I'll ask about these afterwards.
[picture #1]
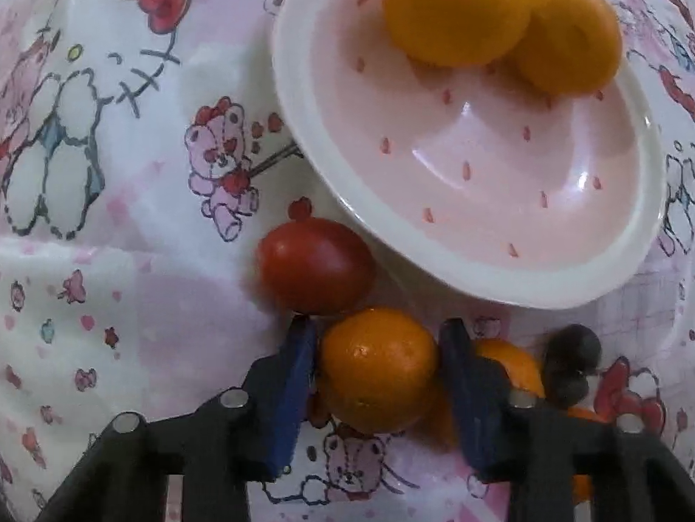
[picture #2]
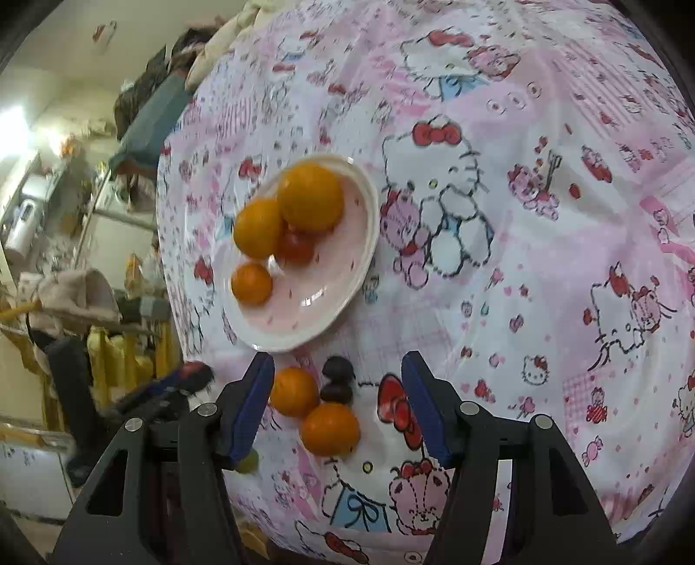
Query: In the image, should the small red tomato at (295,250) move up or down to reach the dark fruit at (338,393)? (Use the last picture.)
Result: down
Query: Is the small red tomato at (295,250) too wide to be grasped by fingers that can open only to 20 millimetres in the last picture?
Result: Yes.
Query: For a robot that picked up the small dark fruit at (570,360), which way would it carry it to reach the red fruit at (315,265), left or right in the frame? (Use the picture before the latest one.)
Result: left
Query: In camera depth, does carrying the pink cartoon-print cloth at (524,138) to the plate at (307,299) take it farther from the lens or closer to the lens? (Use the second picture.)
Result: farther
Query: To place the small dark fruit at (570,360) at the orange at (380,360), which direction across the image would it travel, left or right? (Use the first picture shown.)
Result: left
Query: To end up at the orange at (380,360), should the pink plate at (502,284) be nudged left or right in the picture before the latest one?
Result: left
